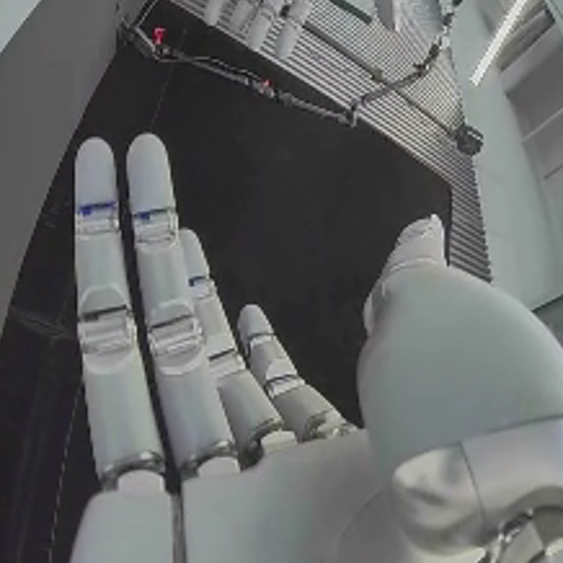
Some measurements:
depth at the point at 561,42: 2142 millimeters
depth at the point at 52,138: 460 millimeters
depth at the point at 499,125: 2298 millimeters
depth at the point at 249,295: 959 millimeters
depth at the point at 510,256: 1782 millimeters
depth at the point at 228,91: 1014 millimeters
